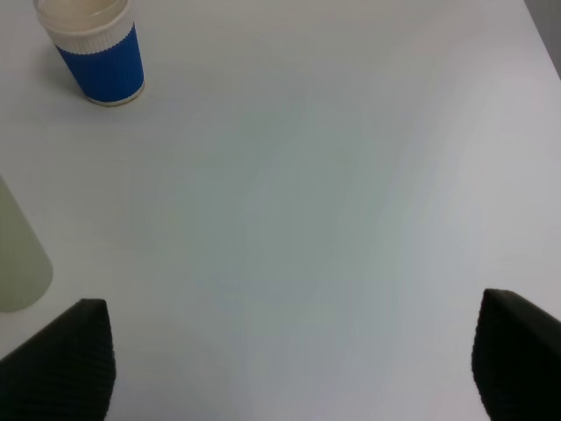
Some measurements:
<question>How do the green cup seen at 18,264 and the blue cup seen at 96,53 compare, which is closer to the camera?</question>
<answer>The green cup is the nearer one.</answer>
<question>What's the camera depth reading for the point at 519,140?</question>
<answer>Roughly 0.453 meters.</answer>
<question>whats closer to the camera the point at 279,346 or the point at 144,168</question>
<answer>The closer one is the point at 279,346.</answer>
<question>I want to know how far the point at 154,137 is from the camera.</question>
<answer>It's about 0.466 meters away.</answer>
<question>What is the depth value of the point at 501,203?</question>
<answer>Looks like 0.415 meters.</answer>
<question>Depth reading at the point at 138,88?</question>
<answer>Maybe 0.488 meters.</answer>
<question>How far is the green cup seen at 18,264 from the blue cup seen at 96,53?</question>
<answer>Best guess: 0.183 meters.</answer>
